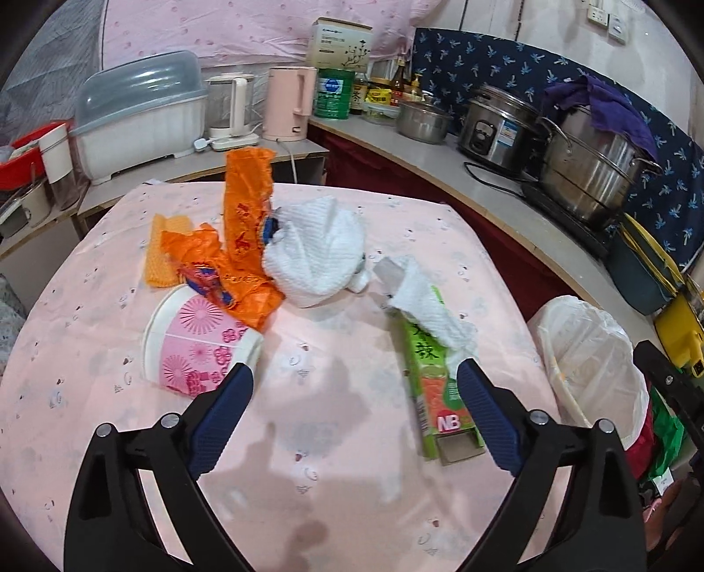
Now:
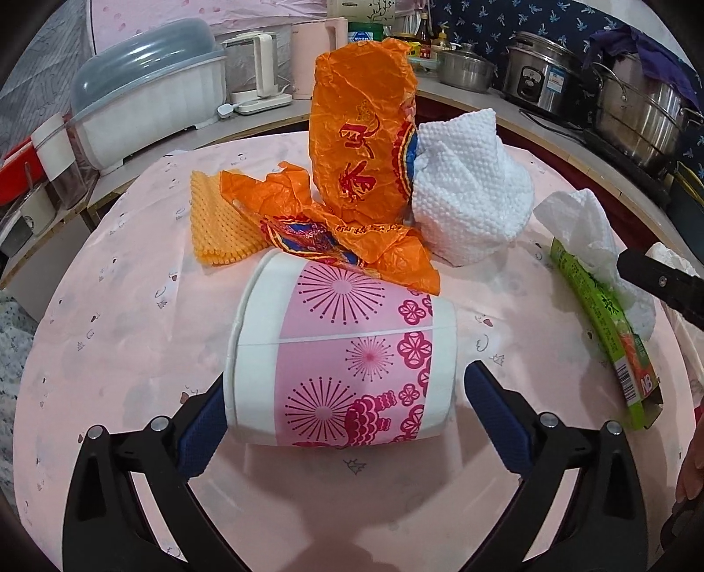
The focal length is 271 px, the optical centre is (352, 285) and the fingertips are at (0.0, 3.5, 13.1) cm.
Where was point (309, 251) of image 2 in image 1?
[203, 289]
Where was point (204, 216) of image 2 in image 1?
[154, 253]
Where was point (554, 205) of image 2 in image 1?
[385, 267]
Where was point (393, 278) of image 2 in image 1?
[241, 313]
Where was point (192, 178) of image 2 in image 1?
[153, 220]
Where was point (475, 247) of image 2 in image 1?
[305, 296]
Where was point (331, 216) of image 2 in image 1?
[223, 266]
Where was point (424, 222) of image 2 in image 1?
[270, 277]
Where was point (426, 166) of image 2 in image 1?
[283, 237]
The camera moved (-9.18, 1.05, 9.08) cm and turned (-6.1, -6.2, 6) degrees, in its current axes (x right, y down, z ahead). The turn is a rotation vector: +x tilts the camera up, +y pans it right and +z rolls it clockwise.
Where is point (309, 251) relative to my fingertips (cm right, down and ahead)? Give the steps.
Match in image 1: (203, 289)
Lens distortion: too large to triangulate
Estimated depth ≈ 15.5 cm
Right of the camera = (x - centre x) × depth / focal length = (309 - 352) × 15.5 / 271 = -2.5 cm
Down from the camera = (y - centre y) × depth / focal length = (251 - 285) × 15.5 / 271 = -1.9 cm
Offset = (right, down, depth) - fingertips = (-2.5, -1.9, 15.5) - (0.0, 3.5, 13.1) = (-2.5, -5.4, 2.4) cm
If I closed now, would that point be between the fingertips? no
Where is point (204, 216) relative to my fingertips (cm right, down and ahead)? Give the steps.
Match in image 1: (154, 253)
Lens distortion: too large to triangulate
Estimated depth ≈ 17.9 cm
Right of the camera ≈ -11.3 cm
Down from the camera ≈ -5.2 cm
Offset = (right, down, depth) - fingertips = (-11.3, -5.2, 17.9) - (0.0, 3.5, 13.1) = (-11.3, -8.7, 4.8) cm
If I closed now, would that point be between the fingertips? no
